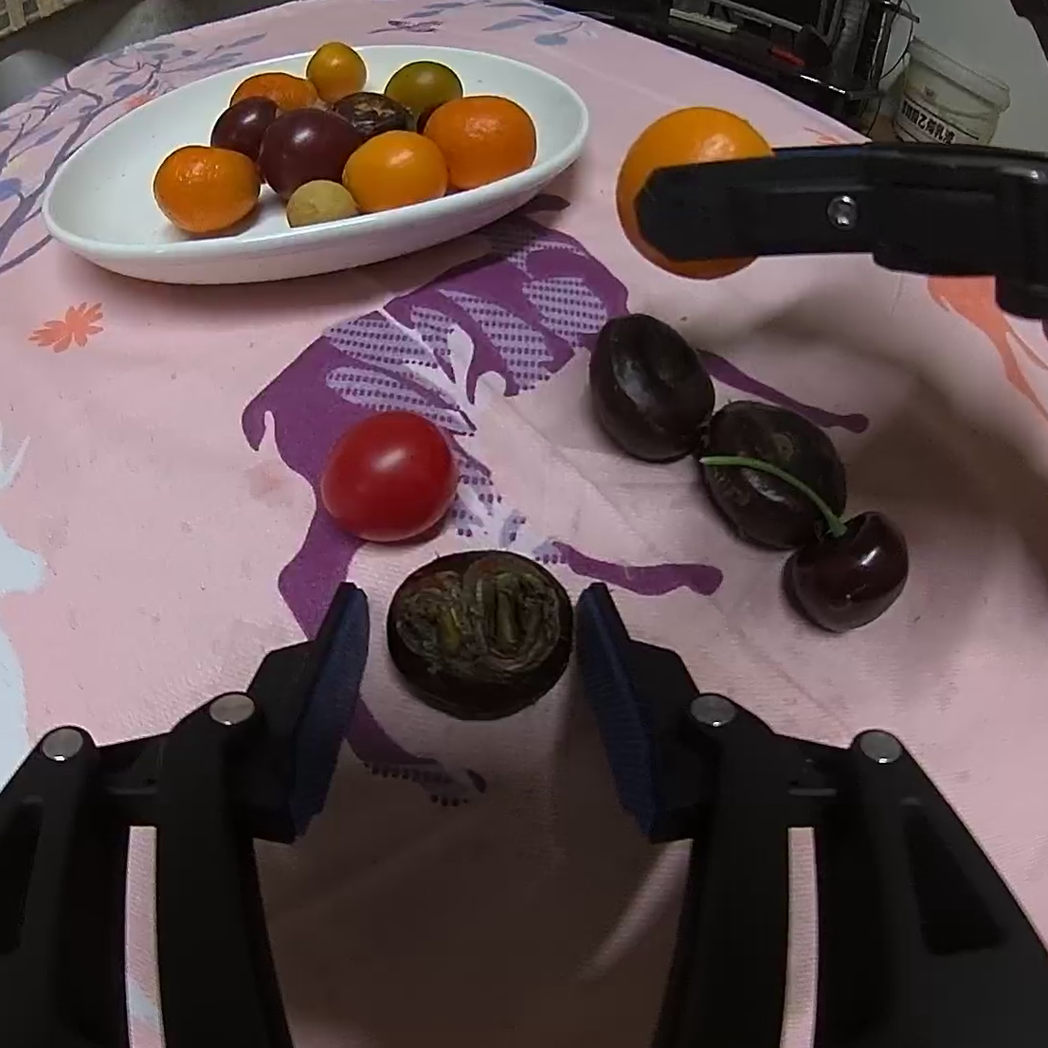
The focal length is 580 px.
Taking x to grow rightward, would the offset dx = x_centre - x_object for the pink cloth located at (17, 485) be positive or negative?
positive
The white plate located at (101, 211) would end up on which side, left or right, if the picture were turned through 360°?
left
